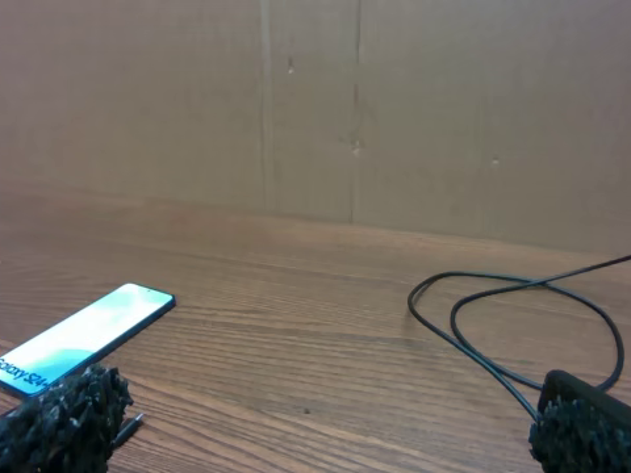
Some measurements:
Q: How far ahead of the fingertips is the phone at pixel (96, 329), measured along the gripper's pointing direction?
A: 0.260m
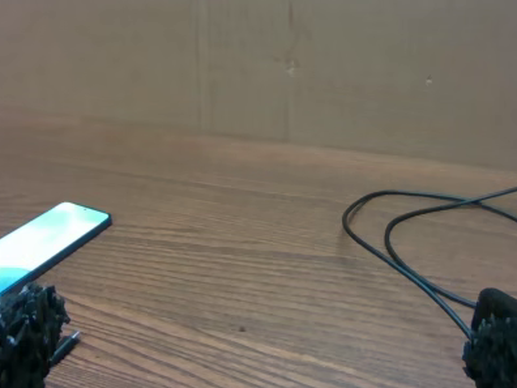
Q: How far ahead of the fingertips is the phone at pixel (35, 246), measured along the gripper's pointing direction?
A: 0.262m
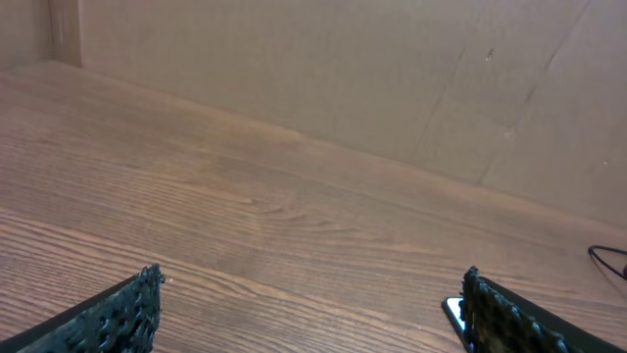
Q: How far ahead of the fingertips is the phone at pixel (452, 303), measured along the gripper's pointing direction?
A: 0.170m
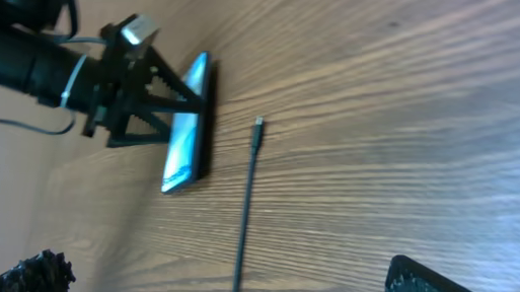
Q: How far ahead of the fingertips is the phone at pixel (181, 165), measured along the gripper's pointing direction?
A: 0.221m
